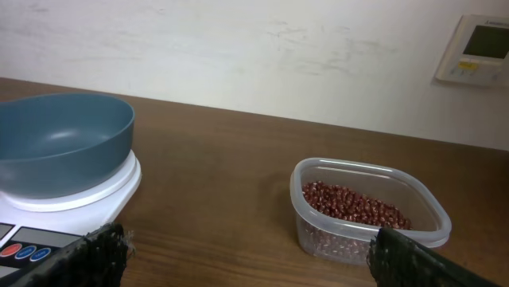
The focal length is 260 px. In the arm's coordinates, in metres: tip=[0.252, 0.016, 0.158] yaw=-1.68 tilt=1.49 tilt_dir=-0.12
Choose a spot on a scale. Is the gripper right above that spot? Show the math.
Scale: at (43, 223)
Spot straight below the gripper: below the picture
Gap right in the picture ~ -0.204 m
Gap up in the picture ~ 0.125 m
Picture right, in the arm's axes = (cos(yaw), sin(yaw)) = (cos(-1.68), sin(-1.68)) = (-0.109, -0.994)
Picture up, in the arm's axes = (-sin(yaw), cos(yaw)) = (0.994, -0.109)
Move = gap right * picture right + gap up * picture up = -0.204 * (-0.109, -0.994) + 0.125 * (0.994, -0.109) = (0.146, 0.189) m
Target = tip + move = (0.252, 0.016) + (0.146, 0.189) = (0.398, 0.205) m
Length of the move = sqrt(0.146**2 + 0.189**2) = 0.239 m
Lined up (within 0.02 m)? 0.239 >= 0.02, so no
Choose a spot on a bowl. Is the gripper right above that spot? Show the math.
Bowl: at (66, 131)
Spot straight below the gripper: below the picture
Gap right in the picture ~ -0.251 m
Gap up in the picture ~ 0.254 m
Picture right, in the arm's axes = (cos(yaw), sin(yaw)) = (cos(-1.68), sin(-1.68)) = (-0.109, -0.994)
Picture up, in the arm's axes = (-sin(yaw), cos(yaw)) = (0.994, -0.109)
Move = gap right * picture right + gap up * picture up = -0.251 * (-0.109, -0.994) + 0.254 * (0.994, -0.109) = (0.280, 0.222) m
Target = tip + move = (0.252, 0.016) + (0.280, 0.222) = (0.532, 0.238) m
Length of the move = sqrt(0.280**2 + 0.222**2) = 0.357 m
Lined up (within 0.02 m)? 0.357 >= 0.02, so no
